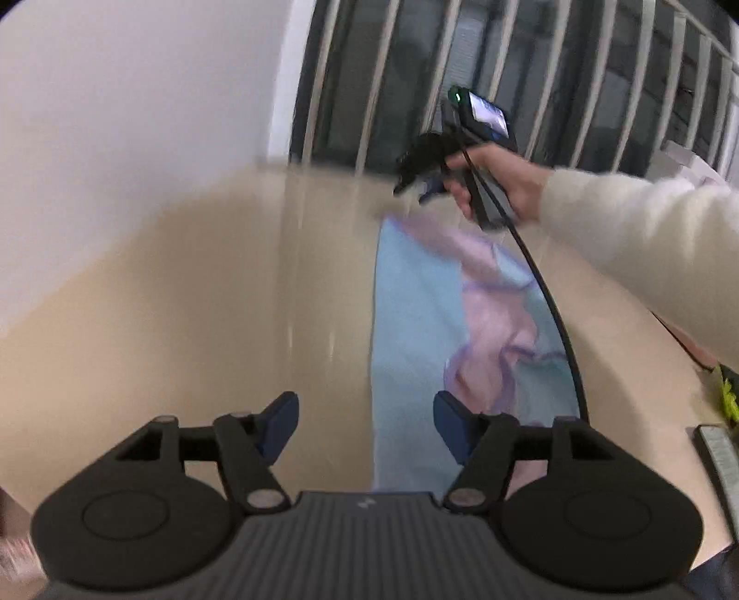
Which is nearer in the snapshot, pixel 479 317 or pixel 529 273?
pixel 479 317

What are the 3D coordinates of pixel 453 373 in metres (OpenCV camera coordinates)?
(0.067, 0.046, 0.269)

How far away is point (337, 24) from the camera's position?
0.639m

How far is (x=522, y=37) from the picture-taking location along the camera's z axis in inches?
23.95

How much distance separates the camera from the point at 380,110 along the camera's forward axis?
747mm

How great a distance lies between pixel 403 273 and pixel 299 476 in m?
0.272

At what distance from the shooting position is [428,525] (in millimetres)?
52

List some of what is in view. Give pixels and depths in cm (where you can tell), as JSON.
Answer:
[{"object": "garment", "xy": [415, 351], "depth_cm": 28.6}, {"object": "barred window", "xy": [554, 69]}, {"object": "white wall", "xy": [115, 116], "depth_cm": 29.1}, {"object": "glossy beige worktop", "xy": [184, 300], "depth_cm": 29.0}, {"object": "black cable", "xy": [549, 305]}]

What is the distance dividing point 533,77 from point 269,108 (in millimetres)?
694

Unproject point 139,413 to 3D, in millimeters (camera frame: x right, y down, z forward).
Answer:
(-151, 65, 185)

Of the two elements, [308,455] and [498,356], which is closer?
[308,455]

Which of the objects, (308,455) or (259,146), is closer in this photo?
(308,455)

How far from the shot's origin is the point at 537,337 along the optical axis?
34.2 centimetres

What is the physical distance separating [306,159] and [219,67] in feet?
1.170

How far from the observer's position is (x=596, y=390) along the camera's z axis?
29.4cm

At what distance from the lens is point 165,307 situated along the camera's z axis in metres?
0.276

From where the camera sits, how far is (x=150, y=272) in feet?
1.034

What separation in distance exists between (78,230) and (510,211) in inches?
19.97
